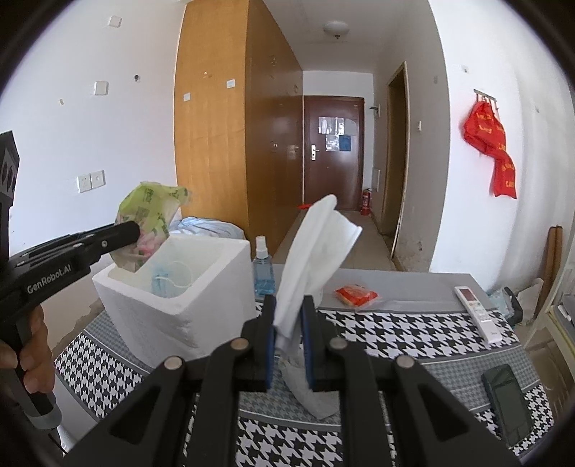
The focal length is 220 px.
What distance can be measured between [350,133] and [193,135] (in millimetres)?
2821

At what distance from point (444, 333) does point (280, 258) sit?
1941 millimetres

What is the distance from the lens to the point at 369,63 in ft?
7.716

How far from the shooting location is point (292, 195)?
3.009 meters

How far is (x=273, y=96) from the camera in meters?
1.698

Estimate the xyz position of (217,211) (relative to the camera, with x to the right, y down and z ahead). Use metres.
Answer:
(-0.511, -0.239, 1.527)

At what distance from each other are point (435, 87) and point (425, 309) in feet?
4.869

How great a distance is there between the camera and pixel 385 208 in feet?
8.534

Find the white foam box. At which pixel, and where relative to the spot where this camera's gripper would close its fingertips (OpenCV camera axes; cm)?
(179, 305), offset (-10.1, 2.0, 5.2)

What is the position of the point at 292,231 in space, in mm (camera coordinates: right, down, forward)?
(63, -164, 2873)

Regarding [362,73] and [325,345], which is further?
[362,73]

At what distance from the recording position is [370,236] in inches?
106.65

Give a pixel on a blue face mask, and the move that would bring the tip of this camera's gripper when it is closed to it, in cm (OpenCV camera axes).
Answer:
(164, 280), offset (-20.7, 2.3, 19.4)

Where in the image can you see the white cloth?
(316, 252)

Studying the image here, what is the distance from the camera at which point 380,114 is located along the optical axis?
2604 mm

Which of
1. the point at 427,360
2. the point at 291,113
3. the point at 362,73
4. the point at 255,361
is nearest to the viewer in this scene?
the point at 255,361

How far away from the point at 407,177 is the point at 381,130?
133.3 cm

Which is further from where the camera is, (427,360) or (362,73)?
(362,73)

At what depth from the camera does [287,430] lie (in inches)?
7.72

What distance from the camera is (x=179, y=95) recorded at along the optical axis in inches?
47.25
